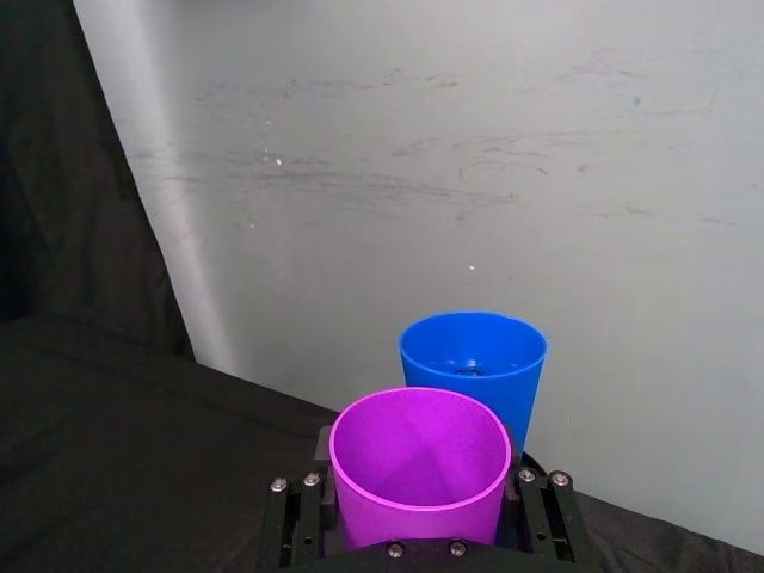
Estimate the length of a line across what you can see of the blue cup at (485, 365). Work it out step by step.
Real size ~ 6.2 cm
Edges: (416, 322), (535, 396)
Size in pixels = sqrt((535 - 416)**2 + (396 - 322)**2) = 140 px
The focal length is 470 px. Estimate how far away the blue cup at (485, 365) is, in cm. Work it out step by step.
Depth = focal length * real size / size in pixels = 470 * 6.2 / 140 = 20.8 cm
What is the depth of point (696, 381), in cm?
55.1
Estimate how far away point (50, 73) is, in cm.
69.6
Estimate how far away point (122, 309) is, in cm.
83.9
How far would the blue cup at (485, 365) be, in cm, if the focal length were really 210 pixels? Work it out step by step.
Depth = focal length * real size / size in pixels = 210 * 6.2 / 140 = 9.3 cm
